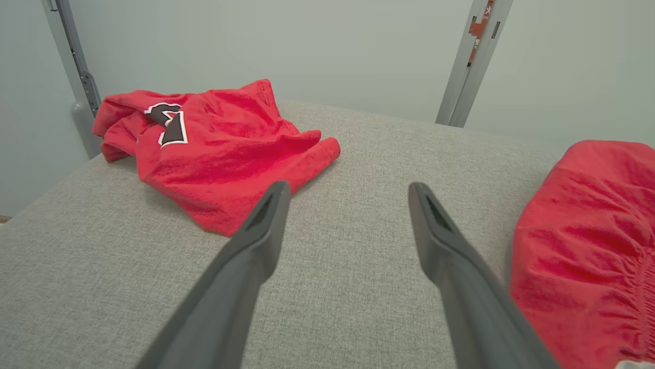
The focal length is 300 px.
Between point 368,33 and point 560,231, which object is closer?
point 560,231

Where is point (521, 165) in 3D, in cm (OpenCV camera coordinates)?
(23.8, -2.3, 35.5)

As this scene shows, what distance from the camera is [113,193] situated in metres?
0.268

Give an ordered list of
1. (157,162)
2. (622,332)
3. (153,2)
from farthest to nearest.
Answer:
(153,2) → (157,162) → (622,332)

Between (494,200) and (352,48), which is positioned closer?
(494,200)

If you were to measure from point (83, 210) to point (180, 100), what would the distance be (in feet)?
0.433

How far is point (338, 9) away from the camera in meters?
0.636

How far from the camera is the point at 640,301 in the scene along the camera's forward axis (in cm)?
16.0

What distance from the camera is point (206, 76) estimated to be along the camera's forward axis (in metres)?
0.771

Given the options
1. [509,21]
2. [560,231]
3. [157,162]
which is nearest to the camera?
[560,231]

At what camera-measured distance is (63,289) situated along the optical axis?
195 millimetres

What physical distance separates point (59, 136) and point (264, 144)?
58.4 centimetres

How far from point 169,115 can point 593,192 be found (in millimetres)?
361

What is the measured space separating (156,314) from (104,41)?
0.864 m

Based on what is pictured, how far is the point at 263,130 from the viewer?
34.0cm

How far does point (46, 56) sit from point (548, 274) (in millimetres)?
813

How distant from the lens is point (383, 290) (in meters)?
0.207

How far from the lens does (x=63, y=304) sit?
18.7 cm

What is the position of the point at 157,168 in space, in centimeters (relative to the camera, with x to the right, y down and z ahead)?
(-13.0, -1.2, 23.1)

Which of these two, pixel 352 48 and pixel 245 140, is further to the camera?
pixel 352 48

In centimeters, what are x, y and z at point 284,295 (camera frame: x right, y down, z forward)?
(-2.9, 7.4, 20.0)

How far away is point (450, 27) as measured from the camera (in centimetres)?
62.1

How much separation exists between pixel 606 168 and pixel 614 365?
0.185m
